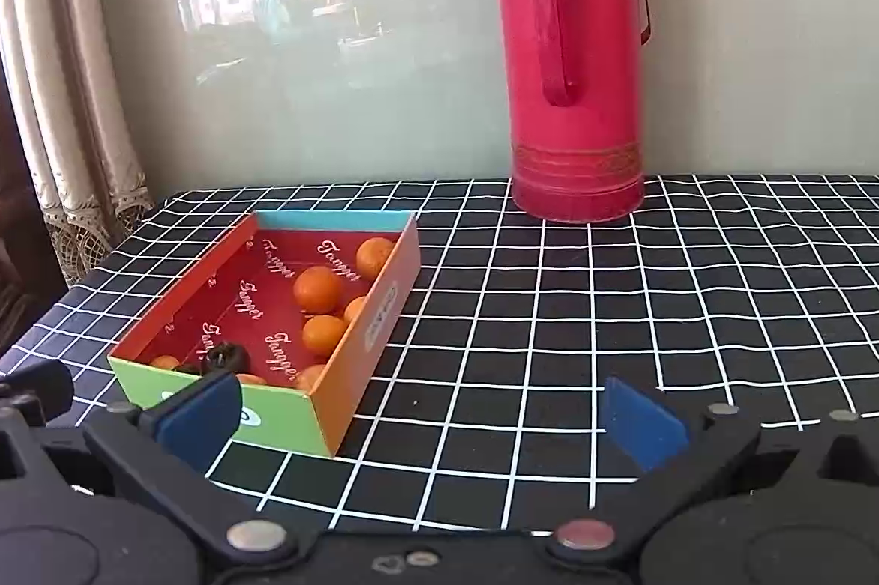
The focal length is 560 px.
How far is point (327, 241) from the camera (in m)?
0.523
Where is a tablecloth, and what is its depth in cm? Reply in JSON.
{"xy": [738, 320], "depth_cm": 37.8}
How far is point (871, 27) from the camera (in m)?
0.493
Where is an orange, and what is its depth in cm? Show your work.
Position in the image: (318, 291)
Opposite edges: (301, 309), (336, 274)
Size in the image = √((336 − 301)² + (309 − 274)²) = 49 px
True size ≈ 4.1 cm
Depth = focal length × true size / size in the image = 560 × 4.1 / 49 = 46.9 cm
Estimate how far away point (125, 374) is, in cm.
33.3
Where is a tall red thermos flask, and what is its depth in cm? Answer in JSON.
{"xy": [577, 51], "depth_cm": 47.4}
